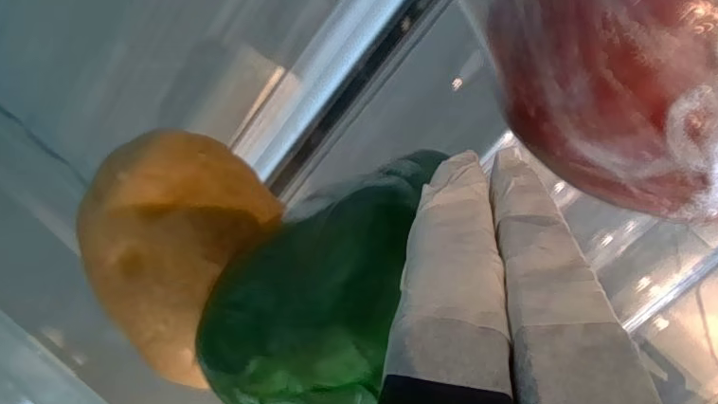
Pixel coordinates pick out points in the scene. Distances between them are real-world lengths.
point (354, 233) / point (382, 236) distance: 0.7 centimetres
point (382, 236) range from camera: 13.9 centimetres
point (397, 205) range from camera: 14.3 centimetres
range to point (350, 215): 14.5 centimetres
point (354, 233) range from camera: 14.2 centimetres
